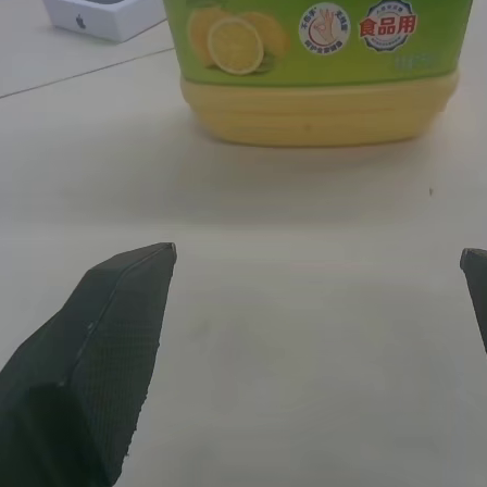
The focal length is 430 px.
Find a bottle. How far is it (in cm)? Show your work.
Pixel: (296, 59)
Endpoints: (178, 59), (458, 59)
Span in the image = 458 − 178 = 280 px
Physical span ≈ 12.4 cm
Depth = focal length × physical span / span in the image = 430 × 12.4 / 280 = 19.0 cm
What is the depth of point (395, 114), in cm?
20.3
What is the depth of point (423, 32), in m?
0.178
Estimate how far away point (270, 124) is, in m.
0.206
